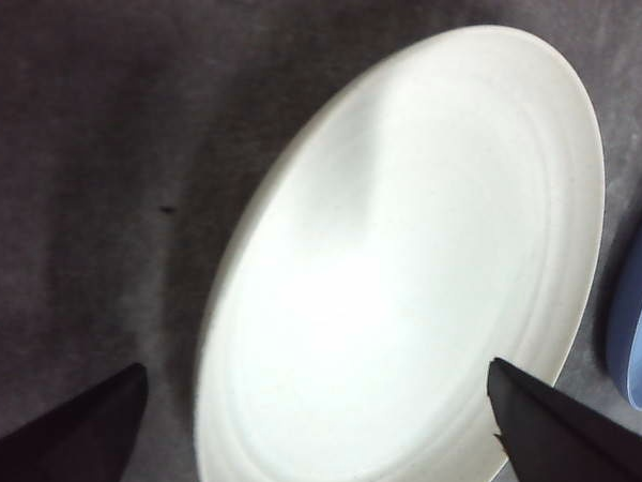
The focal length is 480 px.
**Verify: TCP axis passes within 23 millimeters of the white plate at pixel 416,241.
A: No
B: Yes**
A: No

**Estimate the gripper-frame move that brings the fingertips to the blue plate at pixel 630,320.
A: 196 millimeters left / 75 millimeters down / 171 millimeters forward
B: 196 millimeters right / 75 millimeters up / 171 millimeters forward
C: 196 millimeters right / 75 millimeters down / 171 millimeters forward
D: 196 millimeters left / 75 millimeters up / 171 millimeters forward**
C: 196 millimeters right / 75 millimeters down / 171 millimeters forward

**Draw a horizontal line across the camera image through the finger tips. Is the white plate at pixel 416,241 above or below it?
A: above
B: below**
A: above

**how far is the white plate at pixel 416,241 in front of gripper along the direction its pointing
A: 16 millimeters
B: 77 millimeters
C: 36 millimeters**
B: 77 millimeters

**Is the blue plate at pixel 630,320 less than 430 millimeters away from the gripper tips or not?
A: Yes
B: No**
A: Yes

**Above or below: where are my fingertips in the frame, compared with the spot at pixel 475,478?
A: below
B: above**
B: above

